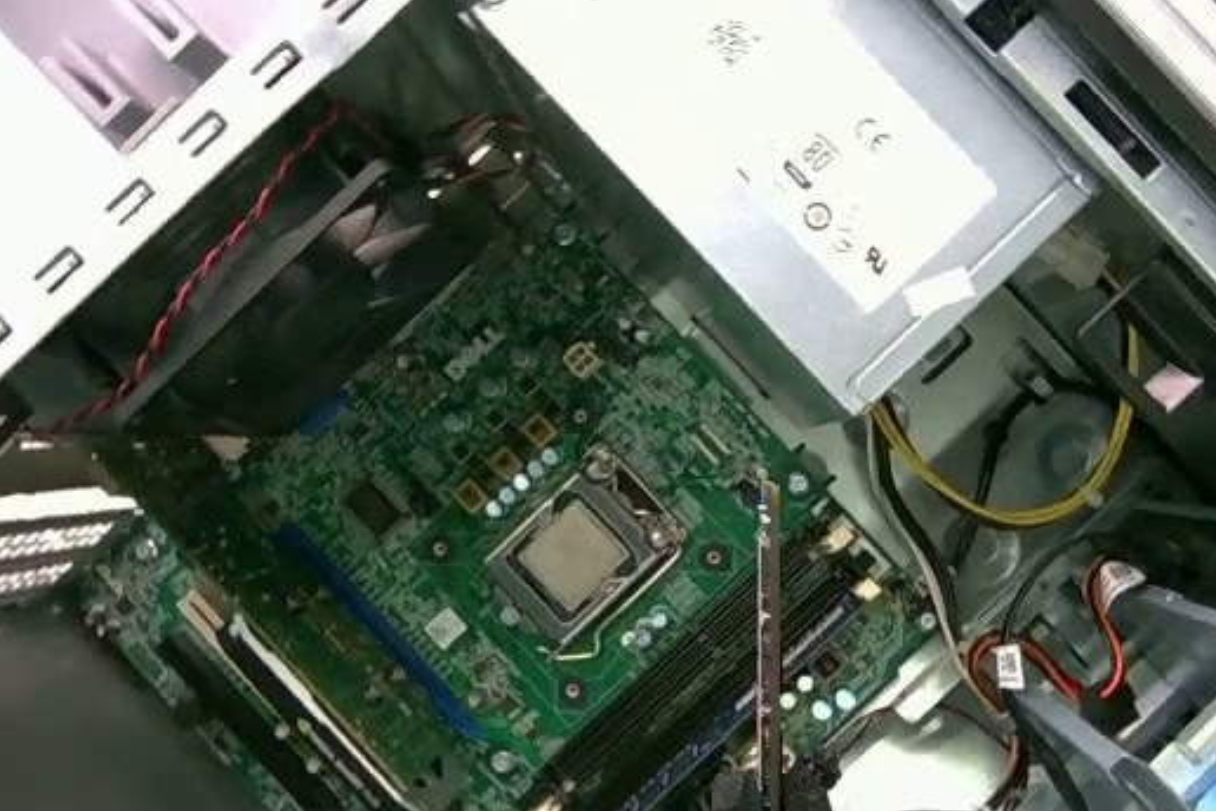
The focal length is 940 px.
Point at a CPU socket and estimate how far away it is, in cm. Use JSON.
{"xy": [597, 545], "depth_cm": 35.4}
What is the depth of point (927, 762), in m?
0.374
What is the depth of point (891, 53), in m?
0.219
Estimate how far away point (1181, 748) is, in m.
0.213
